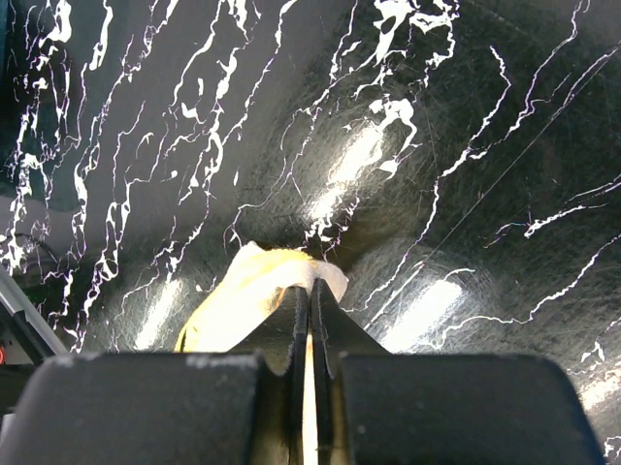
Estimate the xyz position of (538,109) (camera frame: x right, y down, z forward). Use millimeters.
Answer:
(105, -59, 176)

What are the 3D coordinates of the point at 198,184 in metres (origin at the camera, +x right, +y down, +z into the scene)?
(-0.085, -0.038, 0.279)

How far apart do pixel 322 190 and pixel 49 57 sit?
29.3cm

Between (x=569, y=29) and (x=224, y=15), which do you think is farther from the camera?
(x=224, y=15)

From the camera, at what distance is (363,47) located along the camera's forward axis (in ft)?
0.682

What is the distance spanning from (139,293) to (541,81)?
32.7 cm

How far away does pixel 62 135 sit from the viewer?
345mm

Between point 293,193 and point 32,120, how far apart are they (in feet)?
0.975

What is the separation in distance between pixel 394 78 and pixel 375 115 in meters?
0.021

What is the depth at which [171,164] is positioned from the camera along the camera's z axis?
288mm

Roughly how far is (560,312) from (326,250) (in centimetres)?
12.9

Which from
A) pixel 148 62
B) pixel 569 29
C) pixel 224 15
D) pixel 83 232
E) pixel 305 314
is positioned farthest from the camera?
pixel 83 232

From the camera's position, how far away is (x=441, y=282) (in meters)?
0.210

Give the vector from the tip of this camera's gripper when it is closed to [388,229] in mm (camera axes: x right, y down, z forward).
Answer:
(44, -24, 70)

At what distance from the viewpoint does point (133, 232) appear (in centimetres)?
32.2

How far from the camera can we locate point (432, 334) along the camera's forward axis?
217mm

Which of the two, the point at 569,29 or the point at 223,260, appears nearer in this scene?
the point at 569,29

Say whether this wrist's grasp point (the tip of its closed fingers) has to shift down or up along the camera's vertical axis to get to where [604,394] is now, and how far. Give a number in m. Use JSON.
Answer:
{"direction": "down", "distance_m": 0.058}

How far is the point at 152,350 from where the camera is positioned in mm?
339

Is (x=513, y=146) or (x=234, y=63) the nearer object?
(x=513, y=146)

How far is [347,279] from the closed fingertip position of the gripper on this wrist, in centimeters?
9.0

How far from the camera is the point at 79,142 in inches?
13.21

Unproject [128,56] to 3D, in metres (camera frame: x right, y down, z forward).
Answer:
(-0.143, -0.139, 0.290)

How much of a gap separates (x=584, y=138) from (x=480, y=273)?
0.079m

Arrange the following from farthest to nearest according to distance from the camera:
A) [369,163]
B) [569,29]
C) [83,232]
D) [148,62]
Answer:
[83,232], [148,62], [369,163], [569,29]

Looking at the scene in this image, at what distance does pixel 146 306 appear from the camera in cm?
33.2

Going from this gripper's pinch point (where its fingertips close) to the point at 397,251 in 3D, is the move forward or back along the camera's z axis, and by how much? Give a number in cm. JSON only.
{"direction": "forward", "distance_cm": 6.9}
